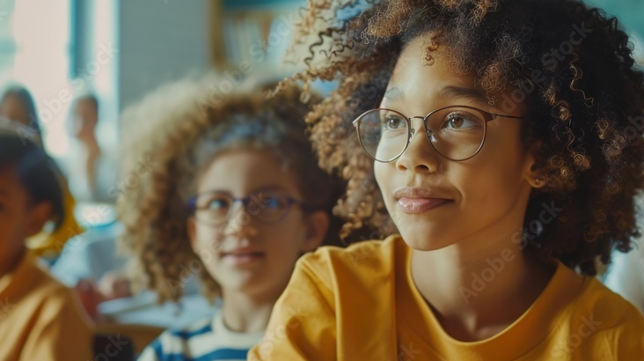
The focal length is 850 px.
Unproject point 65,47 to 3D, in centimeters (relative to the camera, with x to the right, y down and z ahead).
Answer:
(-161, -84, 534)

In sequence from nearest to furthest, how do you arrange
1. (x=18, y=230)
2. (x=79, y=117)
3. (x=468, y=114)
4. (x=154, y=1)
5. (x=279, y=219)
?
(x=468, y=114)
(x=279, y=219)
(x=18, y=230)
(x=79, y=117)
(x=154, y=1)

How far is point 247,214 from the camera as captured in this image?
152 centimetres

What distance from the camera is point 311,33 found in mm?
1191

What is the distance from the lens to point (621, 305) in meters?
1.07

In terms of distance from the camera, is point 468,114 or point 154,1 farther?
point 154,1

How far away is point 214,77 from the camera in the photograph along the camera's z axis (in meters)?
1.80

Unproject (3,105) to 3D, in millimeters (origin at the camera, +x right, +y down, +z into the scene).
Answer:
(-1258, -298, 3354)

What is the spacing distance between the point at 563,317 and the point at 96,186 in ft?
11.1

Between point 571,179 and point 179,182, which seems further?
point 179,182

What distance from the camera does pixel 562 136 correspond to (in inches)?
40.4

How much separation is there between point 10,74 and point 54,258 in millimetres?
2377

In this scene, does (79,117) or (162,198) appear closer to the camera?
(162,198)

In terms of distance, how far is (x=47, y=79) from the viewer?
529 cm

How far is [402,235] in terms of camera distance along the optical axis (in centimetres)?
100

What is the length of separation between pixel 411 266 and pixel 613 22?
404 millimetres

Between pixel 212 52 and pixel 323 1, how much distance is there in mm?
5169

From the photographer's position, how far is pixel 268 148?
61.7 inches

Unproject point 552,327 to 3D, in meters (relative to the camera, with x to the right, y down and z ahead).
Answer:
(0.28, 0.18, 1.05)

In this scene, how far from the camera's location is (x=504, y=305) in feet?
3.54

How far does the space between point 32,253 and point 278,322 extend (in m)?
1.07

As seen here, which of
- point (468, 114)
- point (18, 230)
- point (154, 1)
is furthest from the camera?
point (154, 1)

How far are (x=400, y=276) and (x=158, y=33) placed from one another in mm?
4947
